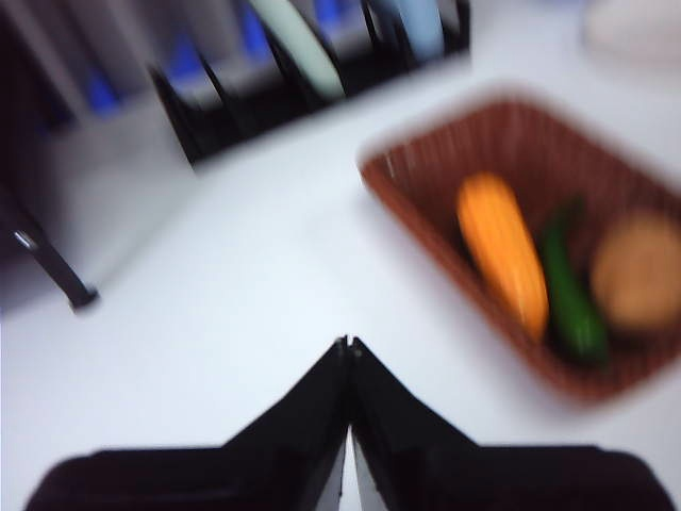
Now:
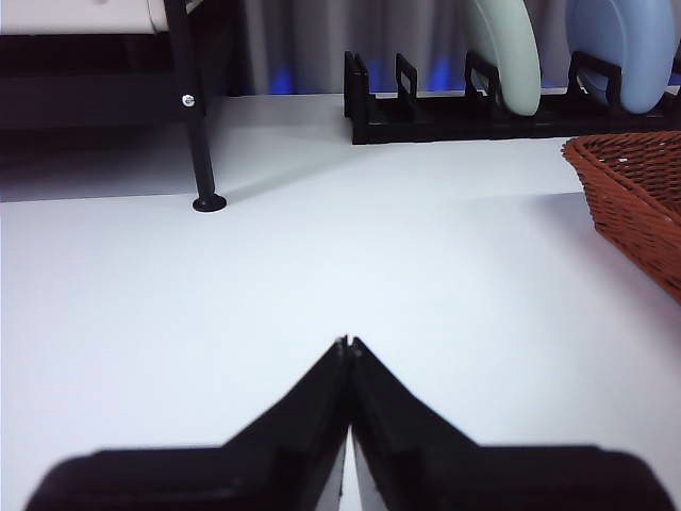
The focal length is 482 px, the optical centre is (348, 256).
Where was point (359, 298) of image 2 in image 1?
[238, 359]
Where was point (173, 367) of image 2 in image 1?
hidden
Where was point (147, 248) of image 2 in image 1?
[50, 369]
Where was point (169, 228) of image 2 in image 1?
[61, 339]
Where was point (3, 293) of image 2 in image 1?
out of view
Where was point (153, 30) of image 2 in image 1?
out of view
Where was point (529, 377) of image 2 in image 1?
hidden
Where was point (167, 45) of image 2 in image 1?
out of view
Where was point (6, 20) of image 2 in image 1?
out of view
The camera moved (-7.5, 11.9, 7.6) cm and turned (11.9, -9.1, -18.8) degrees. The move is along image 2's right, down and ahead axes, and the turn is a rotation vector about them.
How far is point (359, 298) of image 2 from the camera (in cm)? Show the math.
Same point in image 1: (238, 359)
Lens distortion: small
Without the rotation = (238, 359) rotated by (-11.9, 9.1, 18.8) degrees = (267, 433)
Parallax in y = 433 - 298 = 135 px
Pixels from centre = 433 - 256 = 177 px
Depth = (focal length * move down - pixels from centre * move ahead) / parallax = (482 * 11.9 - 177 * 7.6) / 135 = (5735.8 - 1345.2) / 135 = 4390.6 / 135 = 32.5 cm
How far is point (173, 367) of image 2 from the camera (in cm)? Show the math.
Same point in image 1: hidden, so can't triangulate
Depth ≈ 27.4 cm
